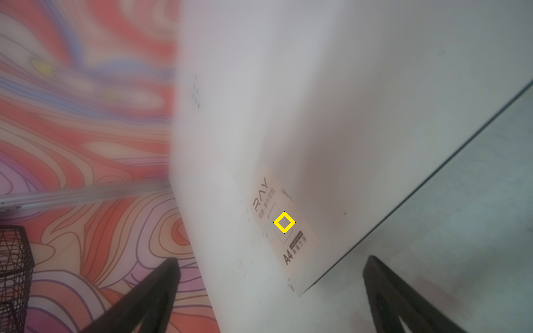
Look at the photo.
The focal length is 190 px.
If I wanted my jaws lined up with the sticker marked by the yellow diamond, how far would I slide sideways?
Right 0.018 m
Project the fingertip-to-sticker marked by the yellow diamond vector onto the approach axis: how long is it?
About 0.080 m
